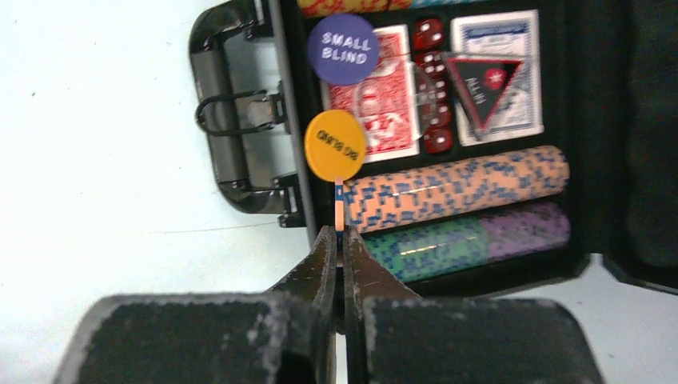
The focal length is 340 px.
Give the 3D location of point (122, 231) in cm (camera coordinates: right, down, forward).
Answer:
(-16.4, 2.9, 25.5)

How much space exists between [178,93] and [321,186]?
0.124 metres

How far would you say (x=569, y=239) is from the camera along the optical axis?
0.269 metres

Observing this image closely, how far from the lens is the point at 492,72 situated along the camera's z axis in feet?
0.805

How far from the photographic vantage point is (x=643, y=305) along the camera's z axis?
348 millimetres

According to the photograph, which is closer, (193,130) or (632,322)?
(193,130)

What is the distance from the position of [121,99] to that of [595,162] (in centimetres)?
34.3

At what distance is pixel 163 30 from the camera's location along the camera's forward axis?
0.773ft

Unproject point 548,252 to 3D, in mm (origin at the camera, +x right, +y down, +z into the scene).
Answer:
(165, 47, 271)

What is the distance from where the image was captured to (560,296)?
0.329m

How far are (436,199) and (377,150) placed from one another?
5.4 cm

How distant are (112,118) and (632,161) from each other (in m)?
0.370

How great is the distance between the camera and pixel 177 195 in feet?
0.842

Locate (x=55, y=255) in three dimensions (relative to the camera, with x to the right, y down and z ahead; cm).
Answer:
(-21.1, 4.6, 25.1)

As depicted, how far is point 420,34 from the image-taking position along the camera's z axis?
0.239 metres

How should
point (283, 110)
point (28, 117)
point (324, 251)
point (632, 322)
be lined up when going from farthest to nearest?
point (632, 322) → point (28, 117) → point (283, 110) → point (324, 251)

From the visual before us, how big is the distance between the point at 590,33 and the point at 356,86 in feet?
0.546

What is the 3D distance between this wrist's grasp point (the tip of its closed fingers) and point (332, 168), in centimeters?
8.6

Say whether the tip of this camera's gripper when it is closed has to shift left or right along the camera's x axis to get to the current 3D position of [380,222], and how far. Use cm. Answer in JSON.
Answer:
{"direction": "right", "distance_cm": 2.8}

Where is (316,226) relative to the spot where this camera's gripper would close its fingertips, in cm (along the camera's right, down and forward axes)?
(-1.7, 0.5, 8.1)

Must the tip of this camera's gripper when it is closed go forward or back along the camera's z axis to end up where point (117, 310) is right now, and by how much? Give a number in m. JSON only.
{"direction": "back", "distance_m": 0.116}

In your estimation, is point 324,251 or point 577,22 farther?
point 577,22

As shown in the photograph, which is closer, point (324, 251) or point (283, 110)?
point (324, 251)

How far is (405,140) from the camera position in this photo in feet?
0.805

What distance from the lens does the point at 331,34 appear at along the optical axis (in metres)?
0.222

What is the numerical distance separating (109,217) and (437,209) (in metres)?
0.239

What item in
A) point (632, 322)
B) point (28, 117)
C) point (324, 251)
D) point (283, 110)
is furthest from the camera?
point (632, 322)
